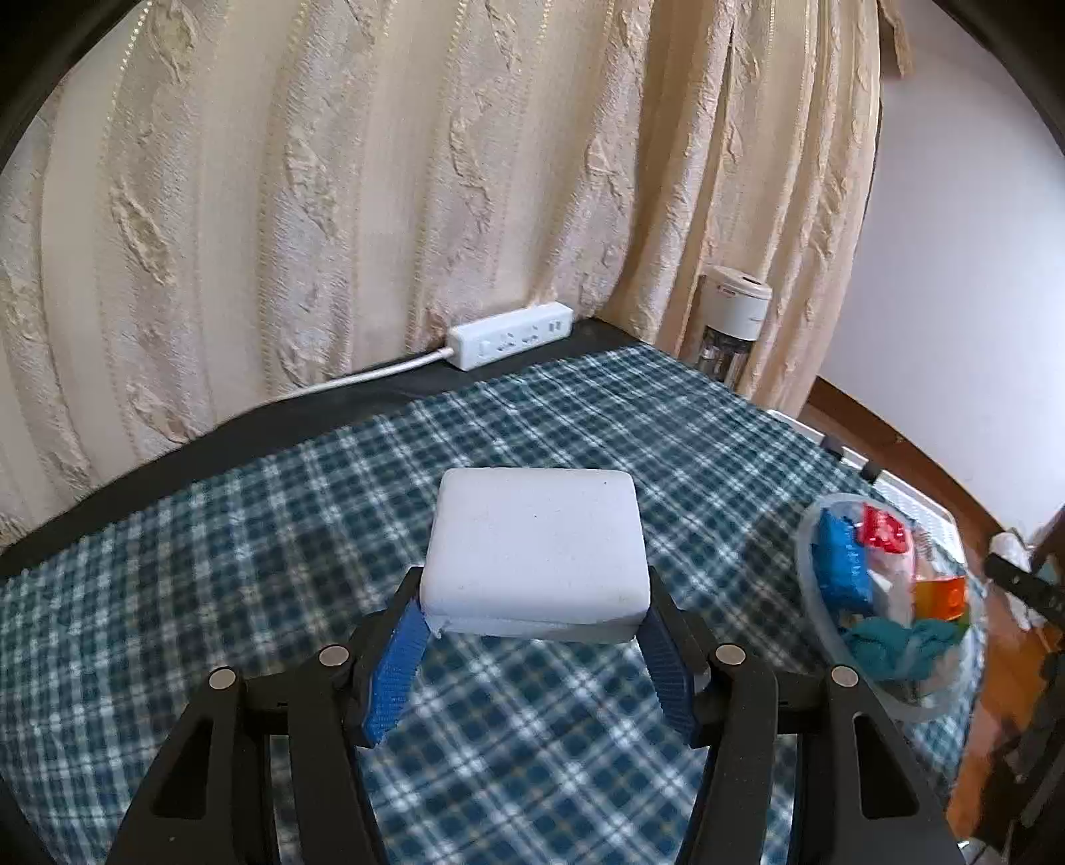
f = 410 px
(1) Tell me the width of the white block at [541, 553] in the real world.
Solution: ~5.8 cm
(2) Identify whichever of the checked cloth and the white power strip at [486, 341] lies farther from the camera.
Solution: the white power strip
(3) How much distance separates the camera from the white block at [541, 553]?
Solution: ~10.3 cm
